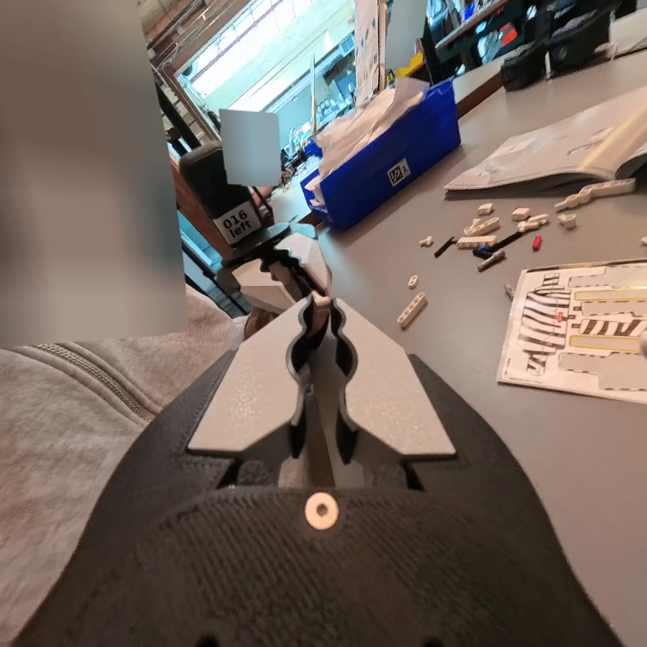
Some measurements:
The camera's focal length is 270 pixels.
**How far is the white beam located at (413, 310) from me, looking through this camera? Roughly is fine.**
~25 centimetres

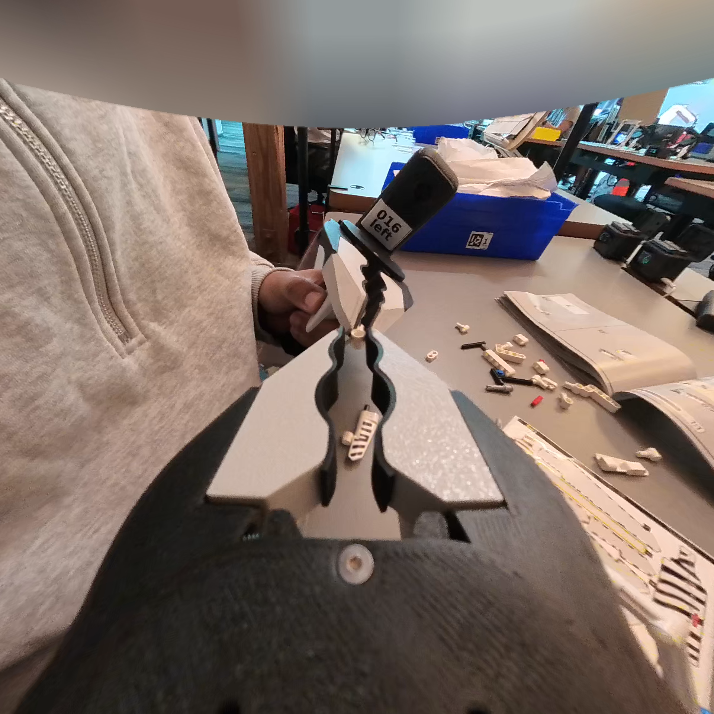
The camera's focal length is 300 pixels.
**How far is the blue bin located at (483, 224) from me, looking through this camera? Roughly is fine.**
~50 centimetres

